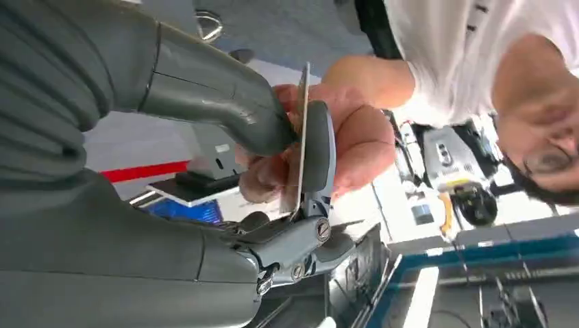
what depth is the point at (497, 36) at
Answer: Approx. 56.1 centimetres
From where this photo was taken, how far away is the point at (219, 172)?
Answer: Approx. 118.5 centimetres
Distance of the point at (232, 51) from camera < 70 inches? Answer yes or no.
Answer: No
